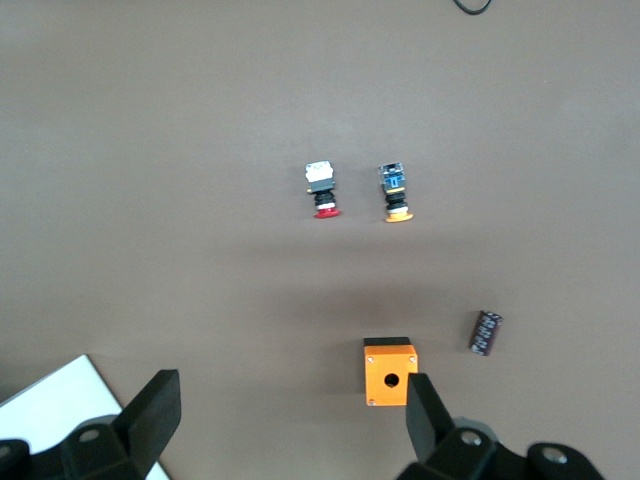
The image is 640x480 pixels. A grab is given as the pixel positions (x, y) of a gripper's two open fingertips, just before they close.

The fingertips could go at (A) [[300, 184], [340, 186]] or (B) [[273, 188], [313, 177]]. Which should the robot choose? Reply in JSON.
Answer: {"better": "A", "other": "finger_hits_object"}

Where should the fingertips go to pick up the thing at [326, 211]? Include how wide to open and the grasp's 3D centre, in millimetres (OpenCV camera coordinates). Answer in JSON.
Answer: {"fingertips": [[303, 193], [340, 187]], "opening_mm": 55, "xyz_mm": [-1, -75, 565]}

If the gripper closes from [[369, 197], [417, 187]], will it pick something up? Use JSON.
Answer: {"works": true}

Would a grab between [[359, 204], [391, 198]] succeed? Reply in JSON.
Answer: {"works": false, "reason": "finger_hits_object"}

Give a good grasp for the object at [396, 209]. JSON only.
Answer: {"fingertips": [[377, 195], [409, 189]]}

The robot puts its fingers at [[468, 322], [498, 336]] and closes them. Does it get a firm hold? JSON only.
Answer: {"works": true}

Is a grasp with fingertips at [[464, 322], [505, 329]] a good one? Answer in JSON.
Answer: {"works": true}

